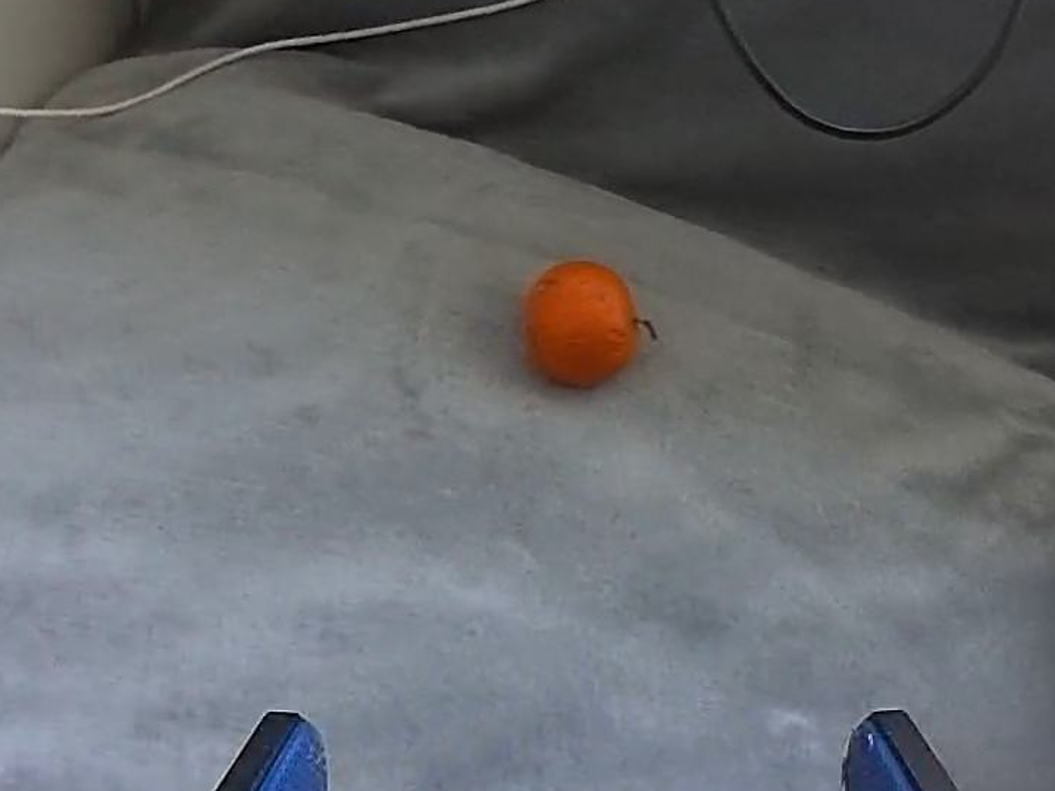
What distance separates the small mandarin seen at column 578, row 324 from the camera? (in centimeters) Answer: approximately 25.2 cm
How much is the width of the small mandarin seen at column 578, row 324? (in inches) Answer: approximately 1.4 in
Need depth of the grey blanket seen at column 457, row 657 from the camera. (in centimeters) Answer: approximately 22.7 cm
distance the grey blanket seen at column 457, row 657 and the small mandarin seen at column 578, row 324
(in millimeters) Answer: approximately 98 mm
